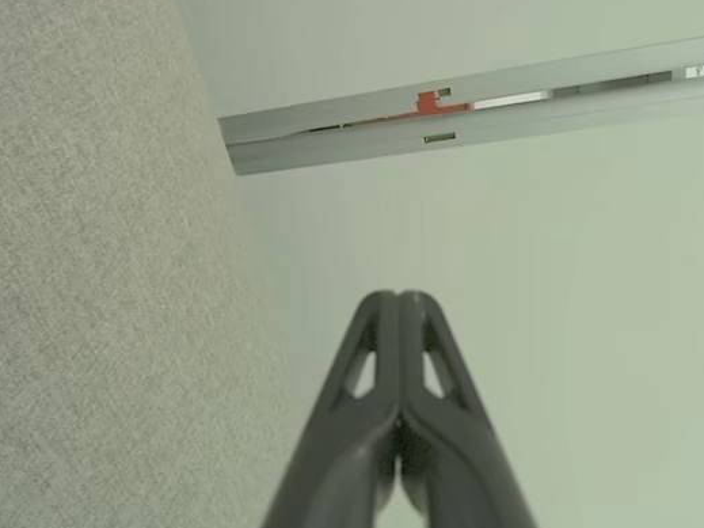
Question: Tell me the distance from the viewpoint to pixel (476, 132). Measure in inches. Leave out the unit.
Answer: 28.6

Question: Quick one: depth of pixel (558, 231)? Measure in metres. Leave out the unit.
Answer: 0.775

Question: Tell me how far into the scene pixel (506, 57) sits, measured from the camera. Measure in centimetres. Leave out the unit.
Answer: 68.1

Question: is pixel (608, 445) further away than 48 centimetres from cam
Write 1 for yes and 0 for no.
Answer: 1

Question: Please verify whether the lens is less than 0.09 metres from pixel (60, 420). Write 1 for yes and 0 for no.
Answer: 0

